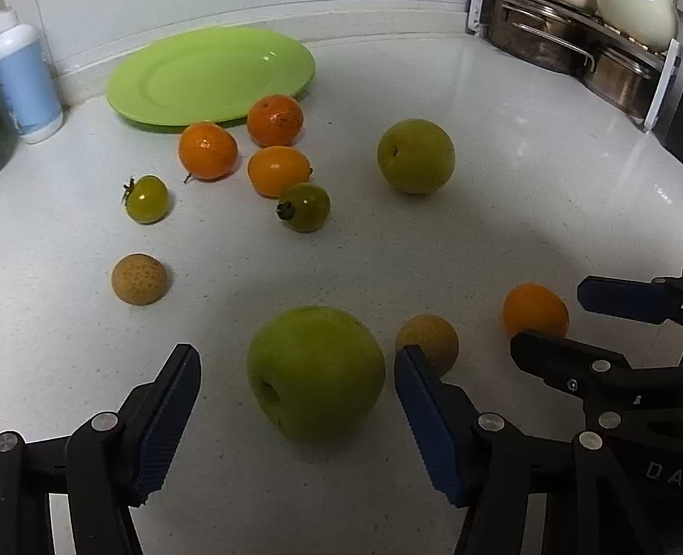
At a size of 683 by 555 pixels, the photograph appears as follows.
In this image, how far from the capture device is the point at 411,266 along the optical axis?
199 mm

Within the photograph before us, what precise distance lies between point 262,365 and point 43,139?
0.38 meters

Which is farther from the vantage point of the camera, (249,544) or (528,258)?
(528,258)

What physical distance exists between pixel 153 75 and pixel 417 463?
41.5 cm

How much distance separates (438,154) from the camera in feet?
0.68

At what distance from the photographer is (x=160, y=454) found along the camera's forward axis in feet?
0.23

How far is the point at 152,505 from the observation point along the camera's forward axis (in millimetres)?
111

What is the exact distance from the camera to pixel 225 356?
15.7cm

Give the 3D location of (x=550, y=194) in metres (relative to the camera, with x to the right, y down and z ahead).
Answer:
(0.170, -0.062, 0.254)

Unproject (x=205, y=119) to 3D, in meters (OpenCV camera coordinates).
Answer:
(-0.110, -0.131, 0.267)

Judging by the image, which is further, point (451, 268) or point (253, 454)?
point (451, 268)

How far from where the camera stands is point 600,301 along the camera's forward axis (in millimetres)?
155

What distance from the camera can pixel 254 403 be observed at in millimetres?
145

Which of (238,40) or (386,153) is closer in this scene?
(386,153)

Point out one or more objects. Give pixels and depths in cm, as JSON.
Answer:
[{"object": "yellow-green apple", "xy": [415, 156], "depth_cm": 20.6}, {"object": "white pump bottle", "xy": [24, 84], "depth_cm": 22.1}, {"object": "empty green plate", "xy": [212, 75], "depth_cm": 33.0}, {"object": "big green apple", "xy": [317, 379], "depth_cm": 10.7}]

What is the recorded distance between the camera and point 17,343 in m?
0.14

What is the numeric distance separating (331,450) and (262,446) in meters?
0.03

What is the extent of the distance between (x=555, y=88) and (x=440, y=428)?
57.5 cm
